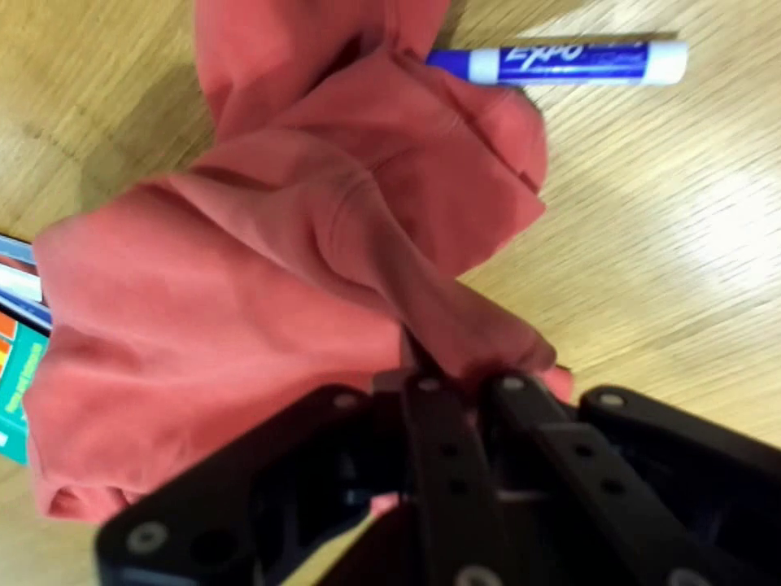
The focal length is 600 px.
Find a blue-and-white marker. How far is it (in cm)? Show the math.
Pixel: (648, 63)
Endpoints: (427, 62), (686, 62)
Apparent span = 686 - 427 = 259 px
Physical span ≈ 11.3 cm
Depth = focal length · physical span / apparent span = 600 · 11.3 / 259 = 26.2 cm
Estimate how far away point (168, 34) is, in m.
0.32
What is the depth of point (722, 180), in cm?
30.7
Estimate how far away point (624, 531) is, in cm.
7.7
